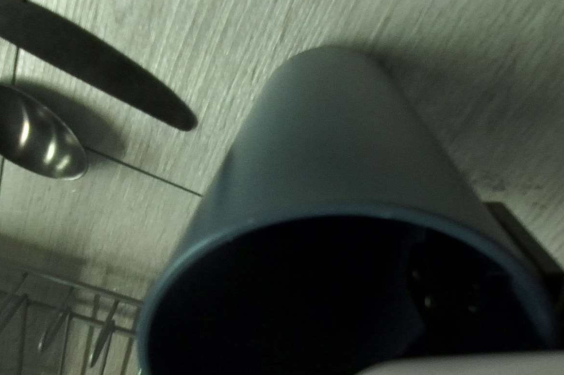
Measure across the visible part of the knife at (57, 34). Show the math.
Actual size ~ 2.2 cm
Endpoints: (44, 60), (66, 19)
Size in the image = sqrt((66 - 44)**2 + (60 - 19)**2) = 47 px
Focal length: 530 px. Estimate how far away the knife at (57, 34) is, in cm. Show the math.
Distance = focal length * actual size / size in the image = 530 * 2.2 / 47 = 24.8 cm
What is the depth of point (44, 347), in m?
0.350
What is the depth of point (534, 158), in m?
0.243
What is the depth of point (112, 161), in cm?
26.7
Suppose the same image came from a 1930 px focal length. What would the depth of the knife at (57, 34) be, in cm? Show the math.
Distance = focal length * actual size / size in the image = 1930 * 2.2 / 47 = 90.3 cm
